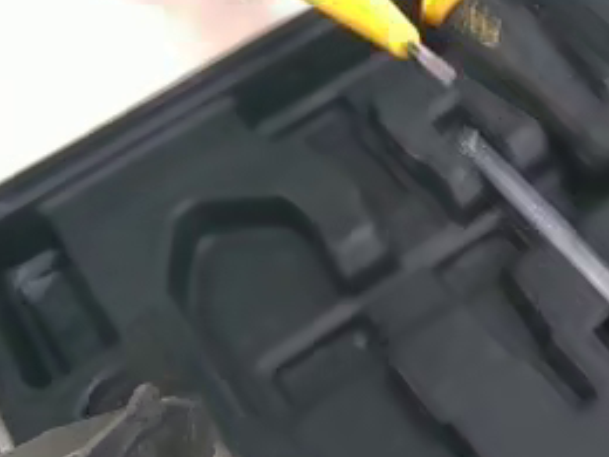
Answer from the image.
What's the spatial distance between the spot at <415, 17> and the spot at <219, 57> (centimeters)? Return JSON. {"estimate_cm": 5.8}
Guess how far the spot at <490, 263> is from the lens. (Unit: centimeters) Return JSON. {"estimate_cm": 22.2}
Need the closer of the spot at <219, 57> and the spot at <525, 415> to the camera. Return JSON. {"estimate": "spot at <525, 415>"}
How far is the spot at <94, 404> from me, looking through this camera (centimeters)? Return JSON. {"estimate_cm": 21.2}
